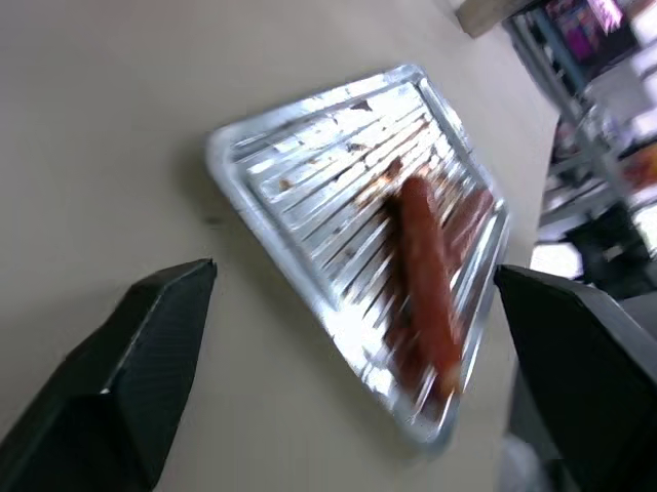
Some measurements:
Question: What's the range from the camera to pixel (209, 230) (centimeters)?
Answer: Around 13.4 centimeters.

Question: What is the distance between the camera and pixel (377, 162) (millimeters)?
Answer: It's about 227 millimeters away.

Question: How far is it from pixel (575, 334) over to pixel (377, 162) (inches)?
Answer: Estimated: 6.7 inches.

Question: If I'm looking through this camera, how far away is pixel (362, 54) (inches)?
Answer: Approximately 10.6 inches.

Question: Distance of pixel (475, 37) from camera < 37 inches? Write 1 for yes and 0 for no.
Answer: 1

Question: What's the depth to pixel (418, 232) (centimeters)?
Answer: Close to 19.7 centimeters.

